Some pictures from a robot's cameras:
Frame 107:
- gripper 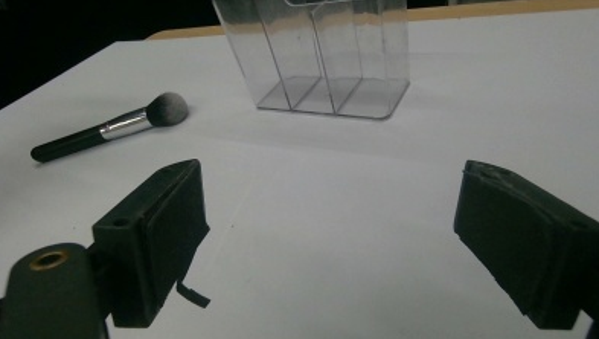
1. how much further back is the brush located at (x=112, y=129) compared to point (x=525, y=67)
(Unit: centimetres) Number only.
7.7
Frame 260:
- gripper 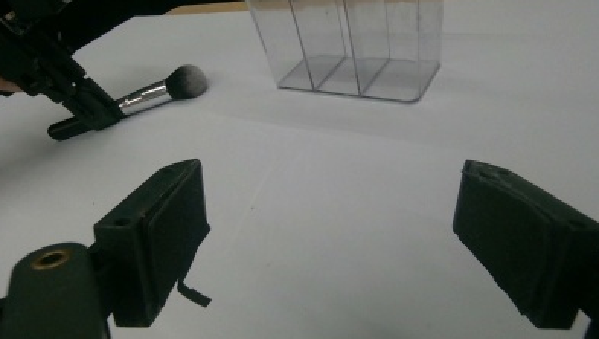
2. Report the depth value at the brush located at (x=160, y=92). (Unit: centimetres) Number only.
31.3
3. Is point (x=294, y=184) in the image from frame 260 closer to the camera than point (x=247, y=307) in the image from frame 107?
No.
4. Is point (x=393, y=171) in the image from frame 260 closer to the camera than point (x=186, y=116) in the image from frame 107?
Yes.
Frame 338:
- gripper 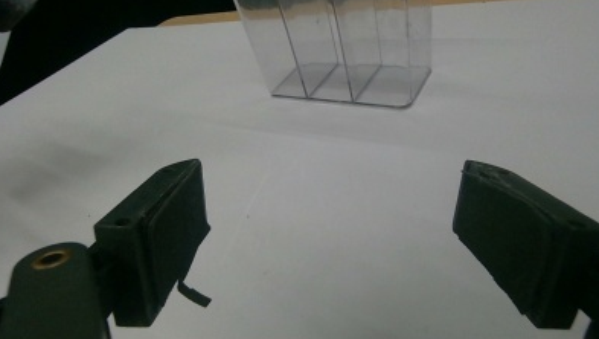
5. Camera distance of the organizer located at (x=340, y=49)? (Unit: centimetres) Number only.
22.0
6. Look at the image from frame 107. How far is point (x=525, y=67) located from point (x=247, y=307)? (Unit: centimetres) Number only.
25.6
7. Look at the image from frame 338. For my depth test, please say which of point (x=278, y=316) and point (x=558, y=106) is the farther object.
point (x=558, y=106)
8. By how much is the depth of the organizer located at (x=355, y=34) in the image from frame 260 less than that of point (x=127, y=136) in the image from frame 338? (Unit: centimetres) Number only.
10.5
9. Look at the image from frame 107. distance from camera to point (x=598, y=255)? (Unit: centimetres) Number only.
6.0
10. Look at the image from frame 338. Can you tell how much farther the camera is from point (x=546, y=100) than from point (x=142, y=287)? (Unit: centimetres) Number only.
13.3
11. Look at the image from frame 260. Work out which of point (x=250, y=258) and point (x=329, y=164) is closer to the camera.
point (x=250, y=258)
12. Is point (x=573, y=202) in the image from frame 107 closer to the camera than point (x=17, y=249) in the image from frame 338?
Yes.
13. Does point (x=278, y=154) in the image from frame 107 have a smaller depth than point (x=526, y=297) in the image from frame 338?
No.
